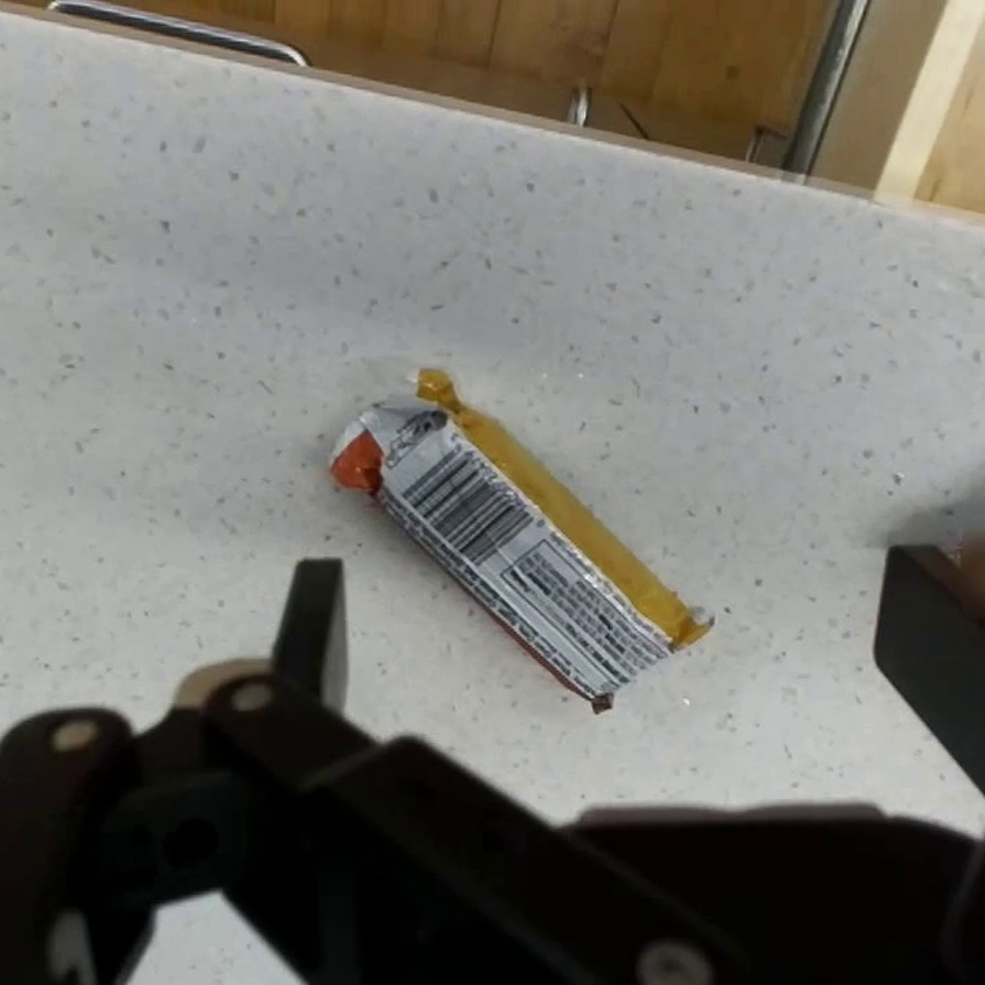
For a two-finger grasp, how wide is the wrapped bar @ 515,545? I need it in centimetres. 4.3 cm
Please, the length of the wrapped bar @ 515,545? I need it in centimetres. 11.5 cm
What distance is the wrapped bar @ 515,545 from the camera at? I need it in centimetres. 29.0 cm
